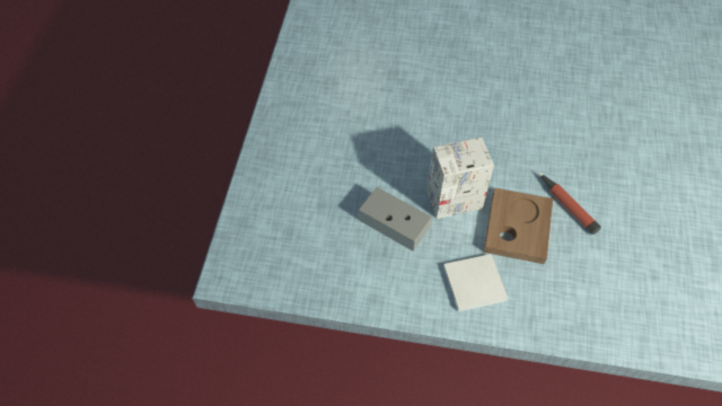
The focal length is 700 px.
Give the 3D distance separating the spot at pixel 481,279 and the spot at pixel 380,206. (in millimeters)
145 mm
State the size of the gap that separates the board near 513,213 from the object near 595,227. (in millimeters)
9 mm
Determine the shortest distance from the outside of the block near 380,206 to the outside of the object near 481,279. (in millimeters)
40 mm
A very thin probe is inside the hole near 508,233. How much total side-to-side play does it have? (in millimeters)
21 mm
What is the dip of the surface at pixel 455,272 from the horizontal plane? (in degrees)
1 degree
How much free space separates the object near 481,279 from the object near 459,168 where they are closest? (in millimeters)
65 mm
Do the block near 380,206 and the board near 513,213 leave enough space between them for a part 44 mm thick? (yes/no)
yes
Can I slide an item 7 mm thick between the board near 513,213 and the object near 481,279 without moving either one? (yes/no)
no
